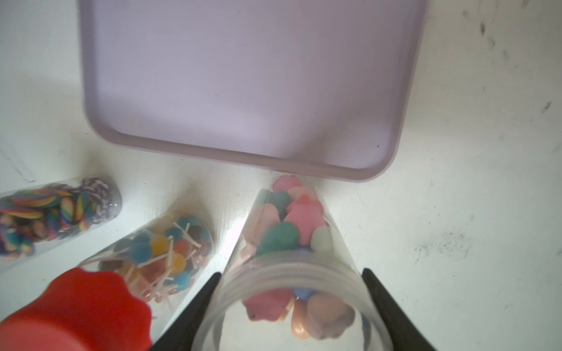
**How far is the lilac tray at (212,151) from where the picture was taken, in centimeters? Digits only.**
20.0

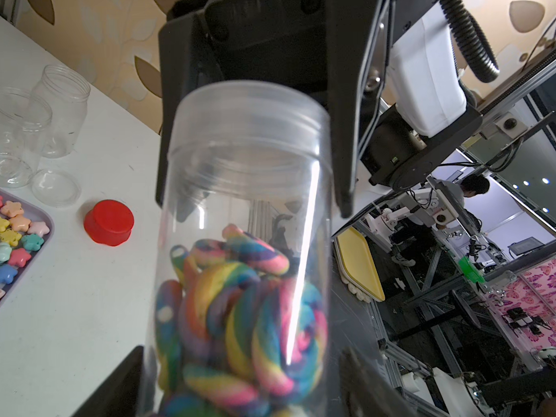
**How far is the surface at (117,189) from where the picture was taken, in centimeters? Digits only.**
47.8

